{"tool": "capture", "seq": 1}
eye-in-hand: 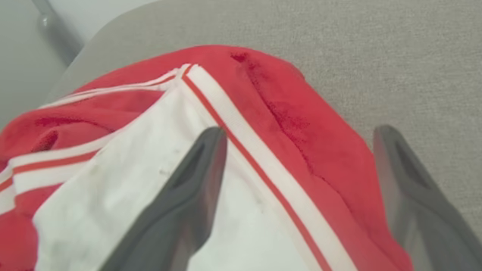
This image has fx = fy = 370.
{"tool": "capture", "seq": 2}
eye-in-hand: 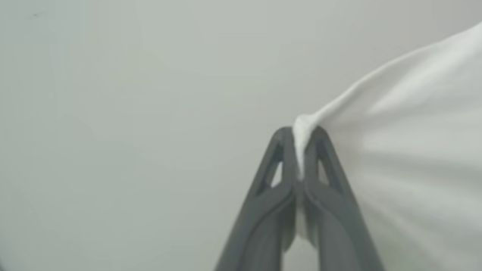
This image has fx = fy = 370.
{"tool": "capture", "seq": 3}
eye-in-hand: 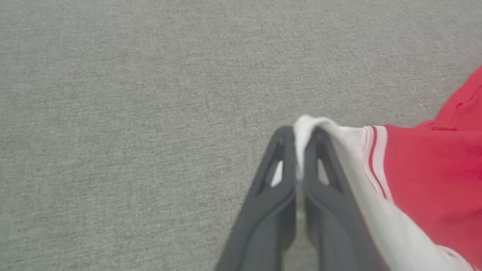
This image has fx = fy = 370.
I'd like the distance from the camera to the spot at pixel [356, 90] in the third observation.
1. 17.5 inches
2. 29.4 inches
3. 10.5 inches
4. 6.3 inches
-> 3
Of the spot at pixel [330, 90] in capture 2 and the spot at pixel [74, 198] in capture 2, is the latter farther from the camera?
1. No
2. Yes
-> 2
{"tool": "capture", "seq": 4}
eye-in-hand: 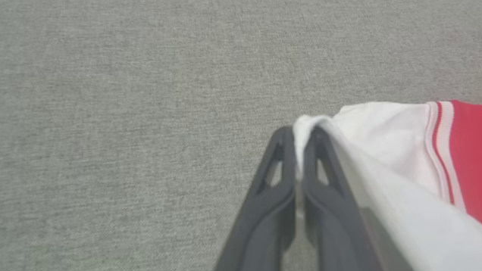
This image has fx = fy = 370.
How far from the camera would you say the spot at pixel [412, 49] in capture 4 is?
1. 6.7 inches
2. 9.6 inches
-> 2
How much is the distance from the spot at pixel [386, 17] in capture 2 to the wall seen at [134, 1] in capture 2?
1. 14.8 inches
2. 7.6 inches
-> 1
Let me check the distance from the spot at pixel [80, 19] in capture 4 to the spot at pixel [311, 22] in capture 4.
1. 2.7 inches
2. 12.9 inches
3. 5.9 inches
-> 3
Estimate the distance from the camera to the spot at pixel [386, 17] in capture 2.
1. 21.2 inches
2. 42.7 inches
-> 1
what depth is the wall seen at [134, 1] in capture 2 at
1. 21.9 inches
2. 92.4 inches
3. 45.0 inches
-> 1
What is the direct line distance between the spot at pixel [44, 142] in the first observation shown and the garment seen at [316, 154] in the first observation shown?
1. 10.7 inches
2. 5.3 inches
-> 2
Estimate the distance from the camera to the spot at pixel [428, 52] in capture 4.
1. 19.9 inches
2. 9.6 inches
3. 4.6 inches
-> 2
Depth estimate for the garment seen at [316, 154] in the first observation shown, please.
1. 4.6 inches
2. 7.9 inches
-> 2
